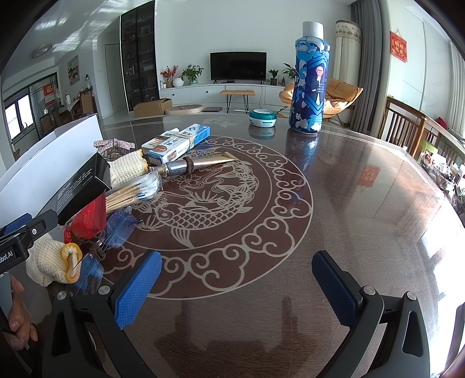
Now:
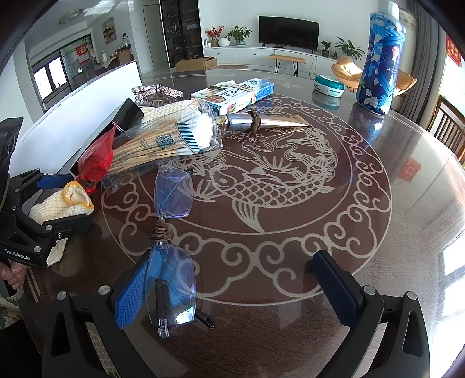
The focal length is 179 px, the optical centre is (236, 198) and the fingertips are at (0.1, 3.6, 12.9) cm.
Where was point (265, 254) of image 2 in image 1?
[195, 262]
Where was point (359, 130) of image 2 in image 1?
[293, 152]
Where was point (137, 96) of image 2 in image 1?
[99, 149]
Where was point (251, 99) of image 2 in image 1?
[189, 145]
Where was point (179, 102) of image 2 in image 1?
[132, 153]
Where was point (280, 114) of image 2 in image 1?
[212, 154]
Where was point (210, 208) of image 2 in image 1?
[155, 235]
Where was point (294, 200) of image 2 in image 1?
[217, 222]
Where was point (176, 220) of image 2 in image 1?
[132, 246]
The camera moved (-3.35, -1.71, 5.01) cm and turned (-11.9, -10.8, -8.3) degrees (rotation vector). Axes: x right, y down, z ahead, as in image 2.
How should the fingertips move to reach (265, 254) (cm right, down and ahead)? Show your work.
Same point in image 1: (195, 262)
Lens distortion: too large to triangulate
Depth ≈ 11.9 cm
Right of the camera ≈ 2.0 cm
Down from the camera ≈ 3.9 cm
From the fingertips = (right, down, depth) - fingertips = (2.0, 3.9, 11.9) - (0.1, 3.6, 12.9) = (1.9, 0.3, -1.0) cm
Would closing now pinch that exact spot? yes
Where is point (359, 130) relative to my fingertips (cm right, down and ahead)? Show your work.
Same point in image 1: (293, 152)
Lens distortion: too large to triangulate
Depth ≈ 22.0 cm
Right of the camera ≈ 19.7 cm
Down from the camera ≈ -10.9 cm
From the fingertips = (right, down, depth) - fingertips = (19.7, -10.9, 22.0) - (0.1, 3.6, 12.9) = (19.6, -14.5, 9.1) cm
Would closing now pinch that exact spot? no
